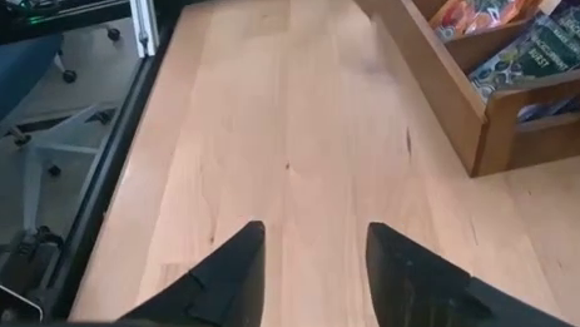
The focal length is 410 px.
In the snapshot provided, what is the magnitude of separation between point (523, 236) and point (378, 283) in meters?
0.176

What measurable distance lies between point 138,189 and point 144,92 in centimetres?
13.5

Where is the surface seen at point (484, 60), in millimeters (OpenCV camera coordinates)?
(137, -73, 293)

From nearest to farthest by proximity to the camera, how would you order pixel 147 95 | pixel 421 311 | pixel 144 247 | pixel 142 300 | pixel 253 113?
pixel 421 311 < pixel 142 300 < pixel 144 247 < pixel 253 113 < pixel 147 95

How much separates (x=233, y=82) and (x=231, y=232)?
0.561ft

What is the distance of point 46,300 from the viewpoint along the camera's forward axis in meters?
0.257

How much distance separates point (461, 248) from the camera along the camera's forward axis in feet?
0.761

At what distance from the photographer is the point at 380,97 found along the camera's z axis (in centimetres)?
33.1

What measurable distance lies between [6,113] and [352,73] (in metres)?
1.222

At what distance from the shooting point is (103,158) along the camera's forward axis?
0.352 metres

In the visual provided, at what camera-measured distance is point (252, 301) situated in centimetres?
8.1

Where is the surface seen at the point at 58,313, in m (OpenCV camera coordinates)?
(-0.150, 0.097, 0.253)

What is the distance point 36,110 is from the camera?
6.668 feet

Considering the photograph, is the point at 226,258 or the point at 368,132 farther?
the point at 368,132

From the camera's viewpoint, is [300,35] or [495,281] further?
[300,35]

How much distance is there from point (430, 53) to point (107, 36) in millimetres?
2554

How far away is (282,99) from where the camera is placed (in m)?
0.356

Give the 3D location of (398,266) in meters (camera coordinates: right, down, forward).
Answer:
(0.022, 0.021, 0.082)

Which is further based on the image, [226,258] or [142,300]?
[142,300]

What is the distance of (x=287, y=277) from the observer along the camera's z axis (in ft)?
0.793

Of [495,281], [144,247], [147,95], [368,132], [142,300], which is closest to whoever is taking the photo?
[495,281]

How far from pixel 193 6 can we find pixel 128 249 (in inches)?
13.76

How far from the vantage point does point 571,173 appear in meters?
0.250
